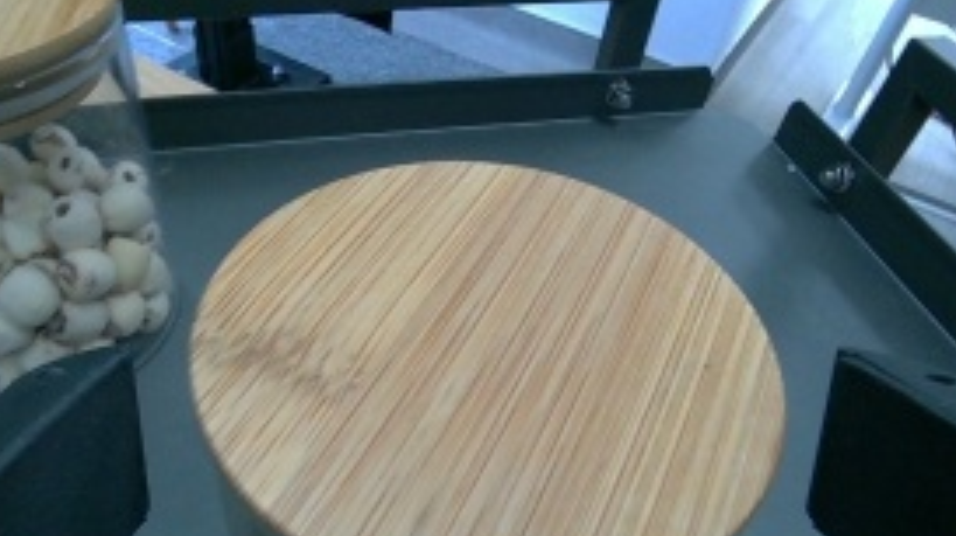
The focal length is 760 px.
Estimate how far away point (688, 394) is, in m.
0.083
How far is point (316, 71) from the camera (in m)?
1.613
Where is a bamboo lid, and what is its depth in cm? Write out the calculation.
Position in the image: (488, 397)
Edges: (194, 390), (782, 390)
Apparent span = 782 − 194 = 588 px
Physical span ≈ 6.4 cm
Distance from the camera = focal length × physical span ÷ apparent span = 760 × 6.4 ÷ 588 = 8.3 cm
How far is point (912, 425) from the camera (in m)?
0.078
